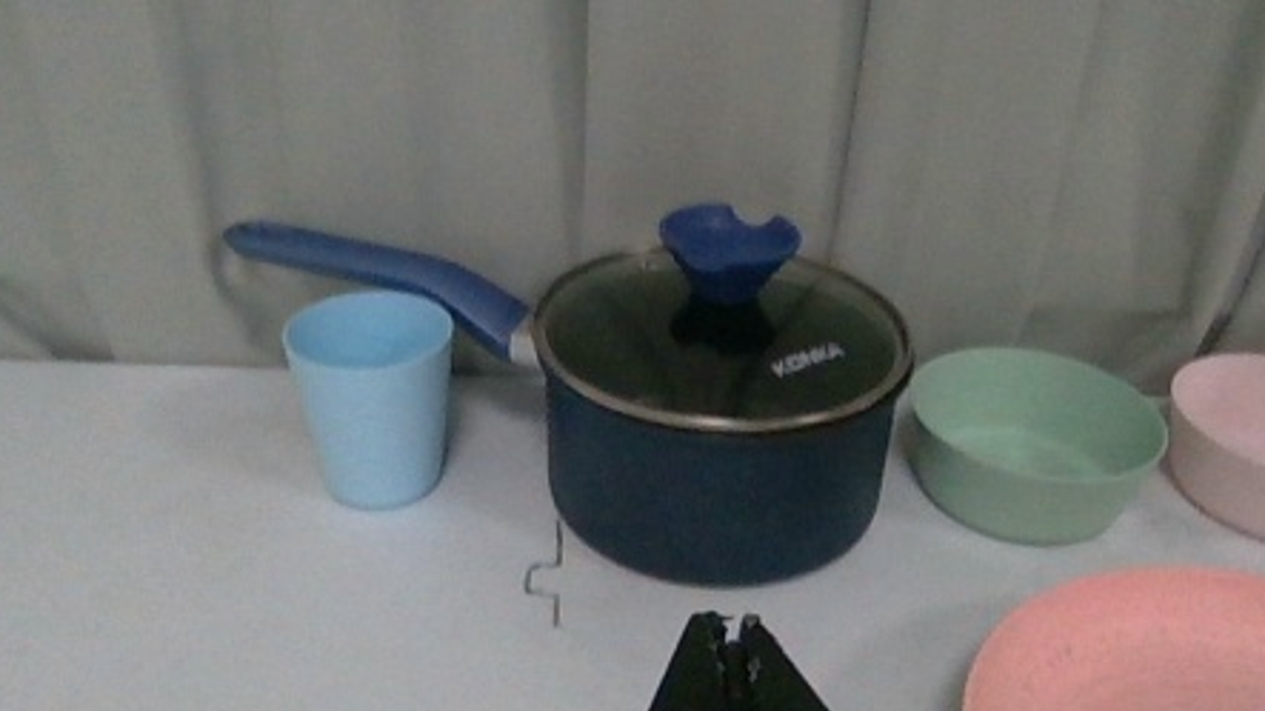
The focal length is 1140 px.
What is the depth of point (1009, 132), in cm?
54.0
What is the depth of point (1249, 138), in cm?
53.9
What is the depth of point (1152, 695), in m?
0.436
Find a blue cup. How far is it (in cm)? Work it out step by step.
Location: (381, 424)
Edge pixels: (368, 292), (368, 506)
Size in the image = 506 - 292 = 214 px
Actual size ≈ 10.3 cm
Depth = focal length × actual size / size in the image = 1140 × 10.3 / 214 = 54.9 cm
